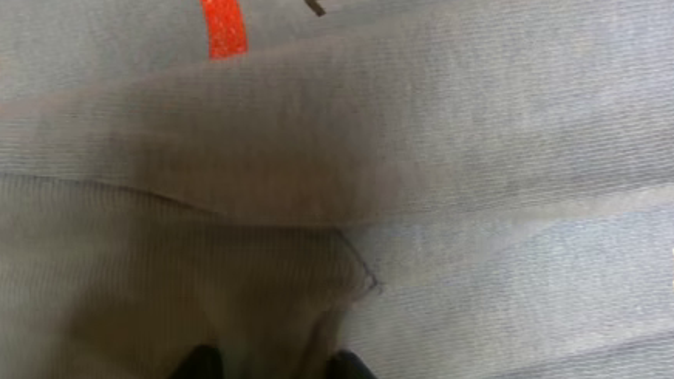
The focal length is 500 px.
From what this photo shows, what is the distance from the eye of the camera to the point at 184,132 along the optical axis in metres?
0.09

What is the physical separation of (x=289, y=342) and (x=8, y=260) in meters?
0.06

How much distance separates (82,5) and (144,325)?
2.39 inches

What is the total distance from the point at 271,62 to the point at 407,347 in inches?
2.27

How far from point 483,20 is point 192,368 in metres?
0.08

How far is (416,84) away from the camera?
0.09 metres

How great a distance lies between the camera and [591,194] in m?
0.10

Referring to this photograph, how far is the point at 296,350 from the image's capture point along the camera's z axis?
92 millimetres

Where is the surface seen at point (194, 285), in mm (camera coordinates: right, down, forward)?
(-26, 18, 90)

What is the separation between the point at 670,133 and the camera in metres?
0.10

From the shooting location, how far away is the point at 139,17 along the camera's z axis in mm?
89

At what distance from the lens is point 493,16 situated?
95 millimetres

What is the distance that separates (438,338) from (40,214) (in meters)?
0.08

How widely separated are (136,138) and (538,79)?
7.3 centimetres

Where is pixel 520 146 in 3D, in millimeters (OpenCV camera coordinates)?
(32, -8, 94)

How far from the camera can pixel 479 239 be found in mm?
95

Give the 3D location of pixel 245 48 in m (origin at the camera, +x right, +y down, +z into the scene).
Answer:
(-0.017, -0.026, 0.092)

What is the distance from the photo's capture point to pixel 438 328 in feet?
0.31
